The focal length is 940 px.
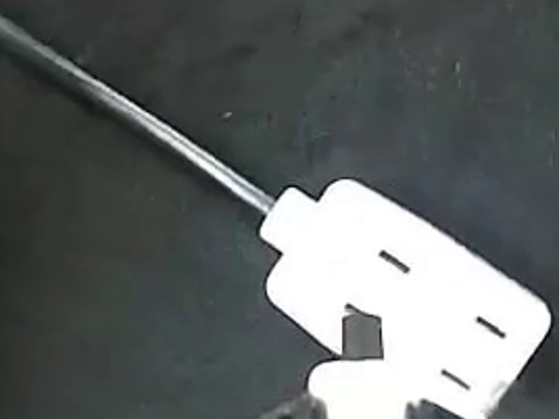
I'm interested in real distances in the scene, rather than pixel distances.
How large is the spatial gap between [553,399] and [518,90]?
63mm

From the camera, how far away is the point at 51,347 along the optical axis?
202 millimetres

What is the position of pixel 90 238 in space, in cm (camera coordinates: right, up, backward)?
(-3.8, -0.6, -20.1)

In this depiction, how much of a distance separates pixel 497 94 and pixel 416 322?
0.050m

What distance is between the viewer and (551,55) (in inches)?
7.40

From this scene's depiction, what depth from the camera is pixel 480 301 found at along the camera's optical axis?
0.572 ft

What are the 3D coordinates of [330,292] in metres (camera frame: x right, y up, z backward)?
(0.010, -0.016, -0.181)

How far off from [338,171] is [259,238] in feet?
0.069

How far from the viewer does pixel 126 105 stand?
0.653 feet

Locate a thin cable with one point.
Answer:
(38, 51)

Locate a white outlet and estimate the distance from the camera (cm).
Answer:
[432, 303], 17.6 cm

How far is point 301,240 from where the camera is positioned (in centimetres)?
18.4

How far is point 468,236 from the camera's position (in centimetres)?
19.0

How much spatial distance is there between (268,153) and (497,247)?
0.165 feet

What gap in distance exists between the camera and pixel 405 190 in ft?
0.629

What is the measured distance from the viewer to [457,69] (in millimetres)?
191
